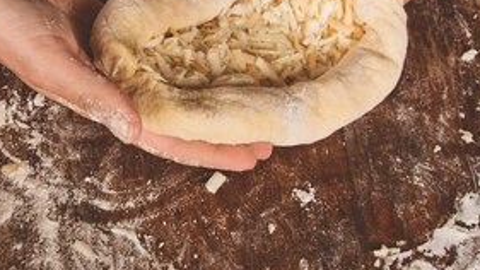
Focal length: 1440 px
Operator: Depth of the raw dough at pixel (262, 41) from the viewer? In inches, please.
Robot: Roughly 33.3 inches.
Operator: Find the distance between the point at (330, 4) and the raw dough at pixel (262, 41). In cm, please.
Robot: Around 5.3 centimeters, point to point.
